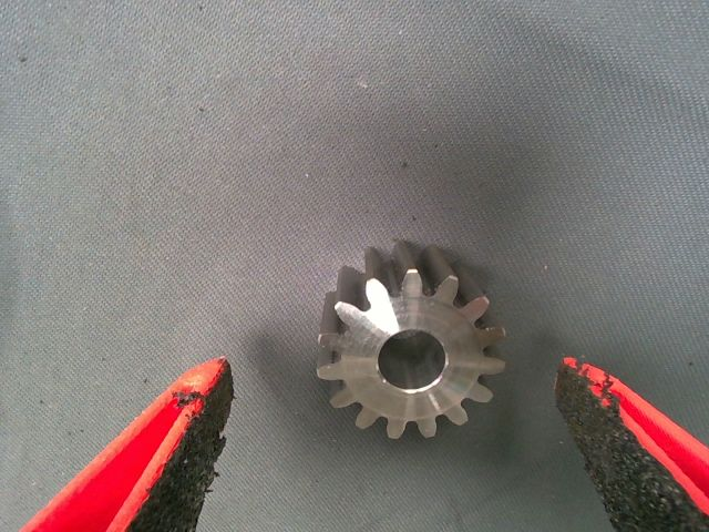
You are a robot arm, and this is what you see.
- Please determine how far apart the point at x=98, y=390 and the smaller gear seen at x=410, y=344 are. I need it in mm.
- About 91 millimeters.
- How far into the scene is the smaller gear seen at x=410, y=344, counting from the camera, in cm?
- About 11.2 centimeters.
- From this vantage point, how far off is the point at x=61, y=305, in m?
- About 0.114 meters.
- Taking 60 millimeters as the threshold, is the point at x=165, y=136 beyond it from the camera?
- Yes.
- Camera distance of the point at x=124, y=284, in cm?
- About 11.2 centimeters.
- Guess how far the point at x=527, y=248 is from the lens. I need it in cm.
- About 11.2 centimeters.
